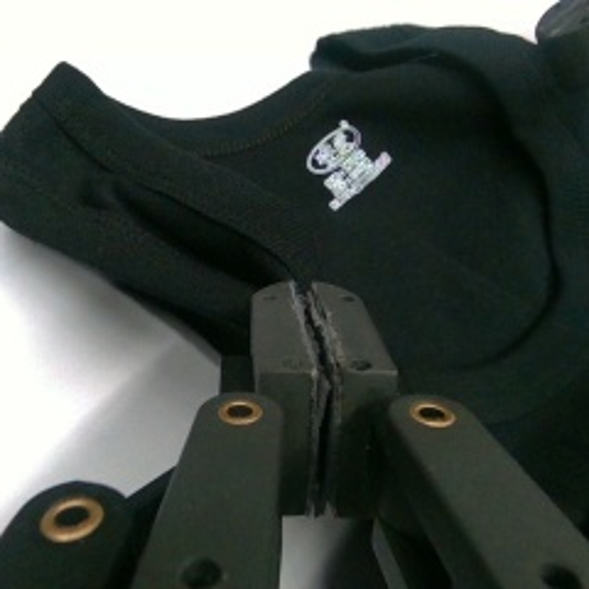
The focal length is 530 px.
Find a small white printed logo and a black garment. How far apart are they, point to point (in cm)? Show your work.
Small white printed logo: pixel (349, 160), depth ≈ 19.3 cm
Black garment: pixel (472, 231), depth ≈ 18.6 cm
Gap in the image plane ≈ 5.0 cm
Depth gap = 19.3 − 18.6 = 0.7 cm
Total distance = √(gap in the image plane² + depth gap²) = √(5.0² + 0.7²) = 5.0 cm
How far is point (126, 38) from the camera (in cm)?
23.4
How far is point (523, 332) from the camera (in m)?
0.164
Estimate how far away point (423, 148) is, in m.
0.198
